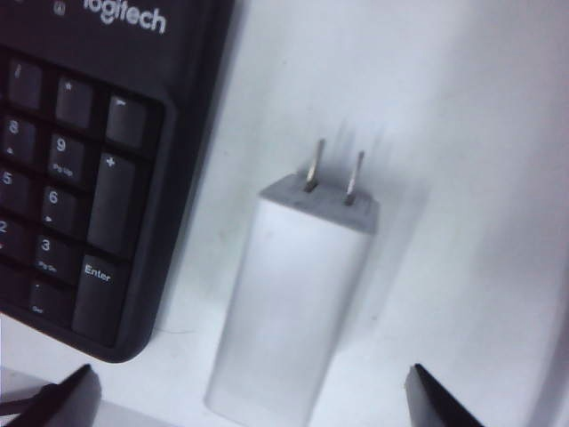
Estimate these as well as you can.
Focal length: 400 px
<question>Give an estimate of the distance between the point at (381, 351) and the charger block at (294, 302). Measure in meters.</question>
<answer>0.063 m</answer>
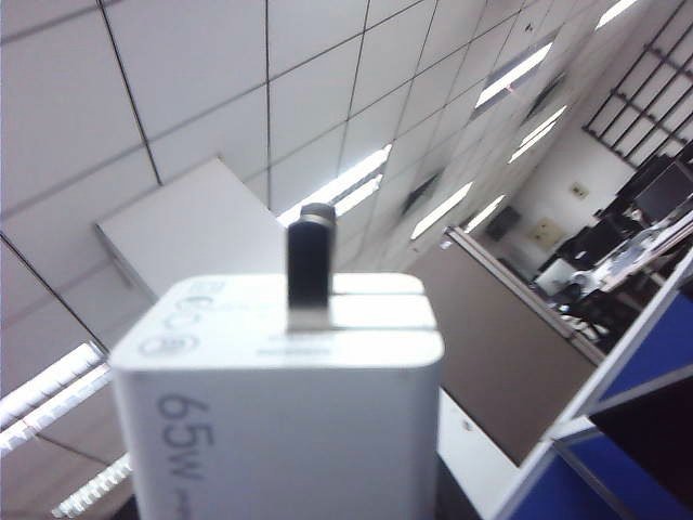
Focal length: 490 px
<question>Give an estimate of the distance between the point at (63, 293) and the dark prong at (308, 267). Measure in meters.</question>
<answer>2.648 m</answer>
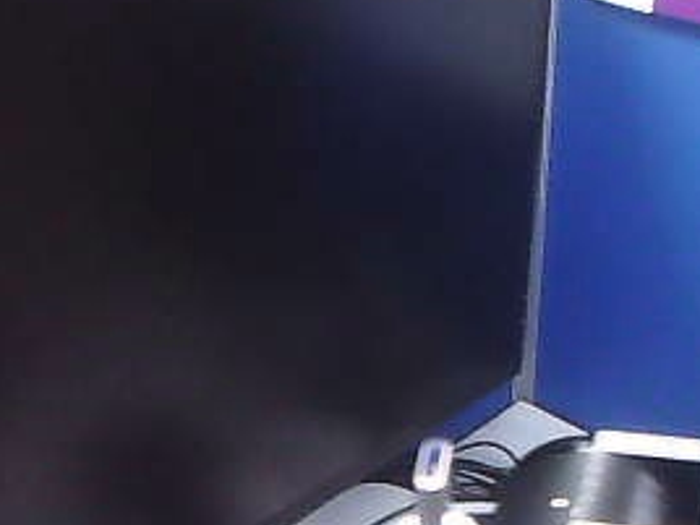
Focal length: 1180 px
<question>Give an estimate of the distance between the point at (502, 126) and the point at (48, 152). Measure in meters.</question>
<answer>0.254 m</answer>
